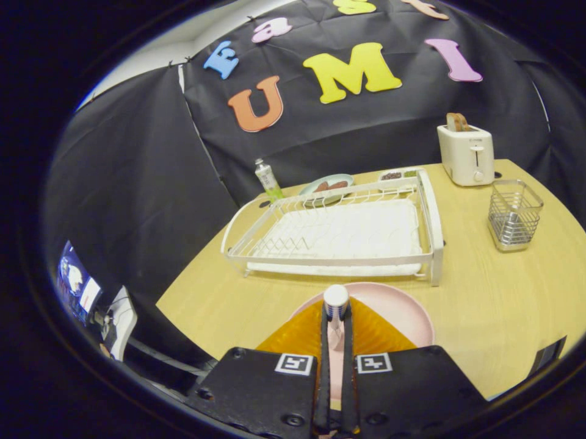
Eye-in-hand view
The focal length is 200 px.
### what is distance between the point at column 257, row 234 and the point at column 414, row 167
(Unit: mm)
Approximately 612 millimeters.

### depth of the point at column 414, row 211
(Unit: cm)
About 36.7 centimeters.

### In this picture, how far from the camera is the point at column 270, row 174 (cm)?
About 66.9 centimeters from the camera.

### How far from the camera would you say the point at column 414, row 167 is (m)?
The camera is 0.592 meters from the point at column 414, row 167.

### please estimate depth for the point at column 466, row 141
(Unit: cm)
I'd say 28.4 centimeters.

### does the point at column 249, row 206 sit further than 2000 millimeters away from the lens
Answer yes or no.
no

